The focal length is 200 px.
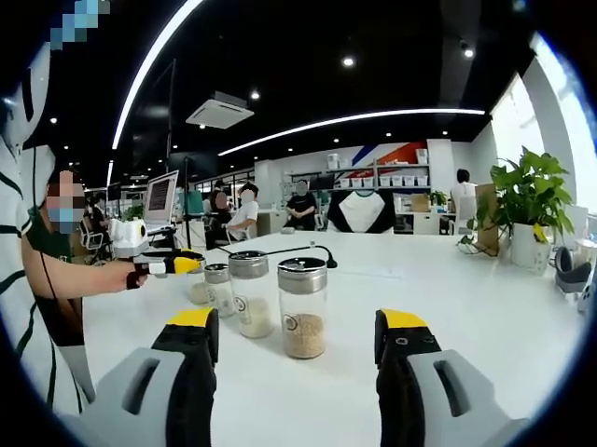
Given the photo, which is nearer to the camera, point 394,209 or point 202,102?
point 394,209

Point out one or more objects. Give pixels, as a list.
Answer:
- striped shirt [11,253]

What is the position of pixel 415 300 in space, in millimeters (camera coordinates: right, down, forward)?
(227, 147, 303)

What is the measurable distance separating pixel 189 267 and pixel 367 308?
32.6 cm

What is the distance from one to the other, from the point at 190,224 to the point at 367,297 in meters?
2.371

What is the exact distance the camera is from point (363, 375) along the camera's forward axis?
16.0cm

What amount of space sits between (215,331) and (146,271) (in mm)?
287

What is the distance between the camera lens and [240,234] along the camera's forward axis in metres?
2.516

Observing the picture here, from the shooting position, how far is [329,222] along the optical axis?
135.8 centimetres

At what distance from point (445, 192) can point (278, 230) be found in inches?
159.56

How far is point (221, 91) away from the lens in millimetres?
2509

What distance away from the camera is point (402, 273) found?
443mm

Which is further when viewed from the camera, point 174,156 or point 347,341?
point 174,156

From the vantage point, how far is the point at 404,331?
75mm

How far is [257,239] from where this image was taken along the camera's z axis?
1.034 m

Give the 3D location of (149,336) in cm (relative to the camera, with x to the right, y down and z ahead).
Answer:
(-22.9, 17.7, 20.4)

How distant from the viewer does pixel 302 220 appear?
335.8 centimetres

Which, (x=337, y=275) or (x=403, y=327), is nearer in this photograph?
(x=403, y=327)
